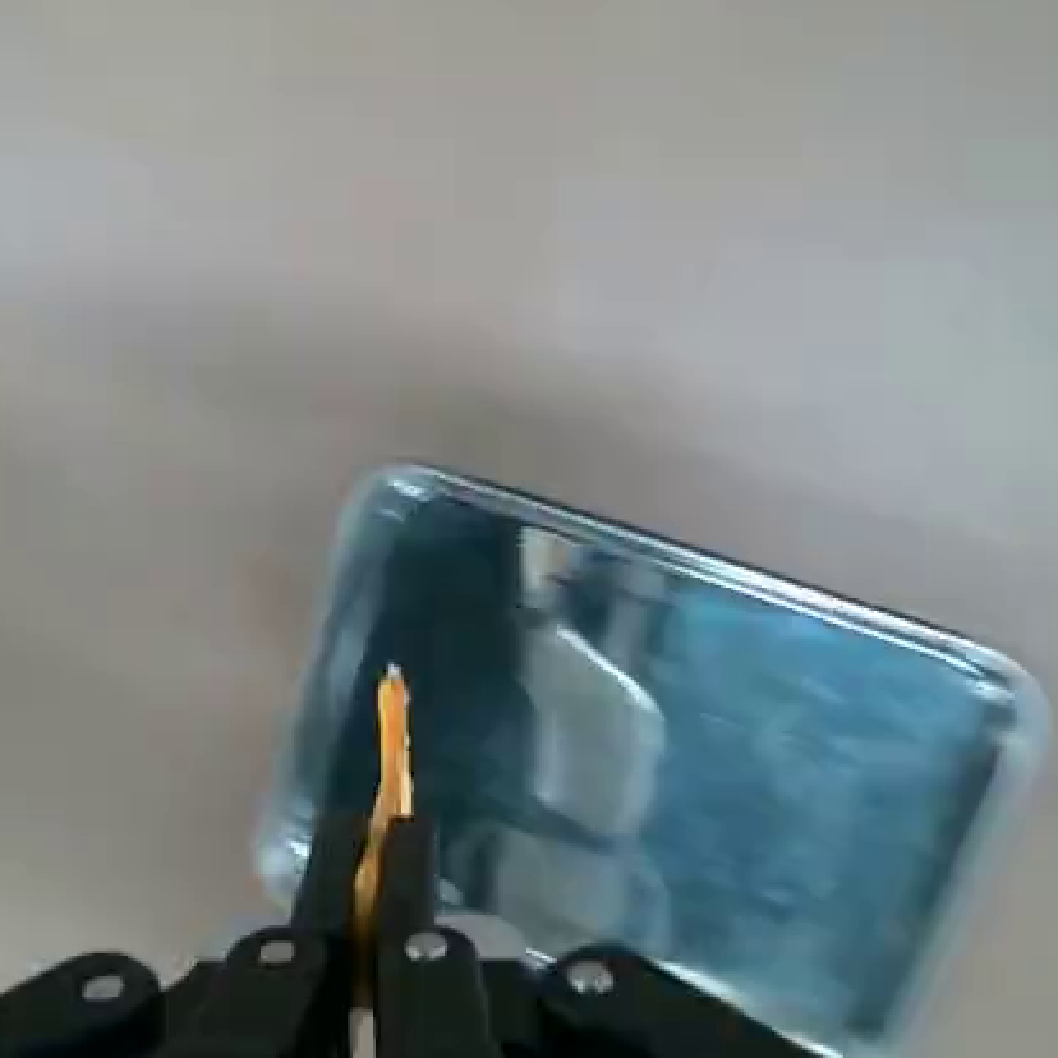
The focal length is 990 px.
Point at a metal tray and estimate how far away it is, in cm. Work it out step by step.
Location: (698, 760)
Edges: (310, 668), (973, 869)
Size in pixels = sqrt((973 - 310)^2 + (869 - 668)^2) = 693 px
True size: about 27.5 cm
Distance = focal length * true size / size in pixels = 990 * 27.5 / 693 = 39.3 cm
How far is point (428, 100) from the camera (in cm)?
39.3
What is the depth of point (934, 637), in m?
0.364
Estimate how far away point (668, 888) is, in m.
0.408
